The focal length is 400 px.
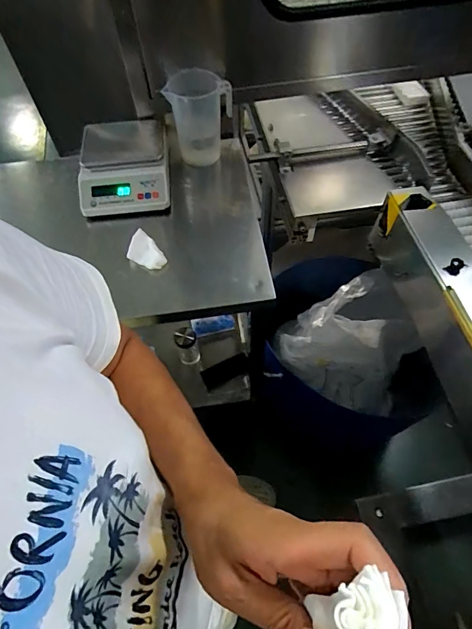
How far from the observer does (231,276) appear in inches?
31.32

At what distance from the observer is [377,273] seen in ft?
3.765

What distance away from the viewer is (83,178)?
875 millimetres

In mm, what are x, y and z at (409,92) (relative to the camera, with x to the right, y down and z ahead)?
(482, -618, 1103)

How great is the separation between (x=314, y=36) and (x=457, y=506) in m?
1.340

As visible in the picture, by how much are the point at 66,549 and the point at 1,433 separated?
76 mm

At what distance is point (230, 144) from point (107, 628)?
0.946 meters

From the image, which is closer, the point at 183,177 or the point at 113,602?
the point at 113,602

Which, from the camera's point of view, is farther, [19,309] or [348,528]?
[19,309]

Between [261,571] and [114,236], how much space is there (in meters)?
0.755

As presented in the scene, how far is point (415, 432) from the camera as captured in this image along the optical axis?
49.60 inches

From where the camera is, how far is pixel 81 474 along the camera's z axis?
244 mm

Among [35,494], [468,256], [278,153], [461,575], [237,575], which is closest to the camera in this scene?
[35,494]

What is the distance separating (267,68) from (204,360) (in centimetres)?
87.5

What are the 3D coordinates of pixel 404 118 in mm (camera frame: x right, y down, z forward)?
(480, -558, 1131)

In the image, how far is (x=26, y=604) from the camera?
201 mm

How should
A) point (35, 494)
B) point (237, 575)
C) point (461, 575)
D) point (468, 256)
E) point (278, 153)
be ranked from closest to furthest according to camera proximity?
point (35, 494), point (237, 575), point (468, 256), point (278, 153), point (461, 575)

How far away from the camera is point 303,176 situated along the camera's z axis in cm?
102.0

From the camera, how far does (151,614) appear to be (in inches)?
11.48

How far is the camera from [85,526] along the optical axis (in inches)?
9.37

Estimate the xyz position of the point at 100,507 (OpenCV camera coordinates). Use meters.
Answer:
(-0.085, 0.122, 0.251)

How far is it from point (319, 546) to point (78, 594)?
0.469ft
